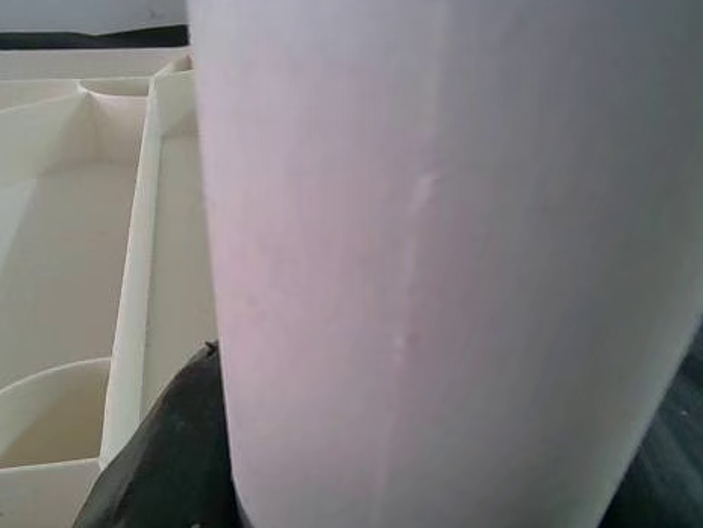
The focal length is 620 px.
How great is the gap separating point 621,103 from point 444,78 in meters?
0.012

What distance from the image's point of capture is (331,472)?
2.04 inches

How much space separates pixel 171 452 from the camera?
0.199 feet

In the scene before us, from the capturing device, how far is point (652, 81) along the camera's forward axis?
42 millimetres

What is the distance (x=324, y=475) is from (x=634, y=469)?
0.099 ft

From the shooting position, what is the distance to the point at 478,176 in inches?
1.79

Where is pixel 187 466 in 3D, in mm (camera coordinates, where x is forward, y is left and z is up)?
(59, 16, -20)

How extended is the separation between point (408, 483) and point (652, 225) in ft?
0.093

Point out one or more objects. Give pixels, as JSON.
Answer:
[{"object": "leg", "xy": [449, 240]}]

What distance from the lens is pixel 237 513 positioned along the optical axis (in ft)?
0.200

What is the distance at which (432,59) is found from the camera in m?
0.042

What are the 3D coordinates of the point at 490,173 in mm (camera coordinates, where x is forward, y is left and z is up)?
(45, -10, 6)

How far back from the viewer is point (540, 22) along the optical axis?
0.040m

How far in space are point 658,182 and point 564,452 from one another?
0.076 ft

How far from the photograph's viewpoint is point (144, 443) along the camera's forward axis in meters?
0.062
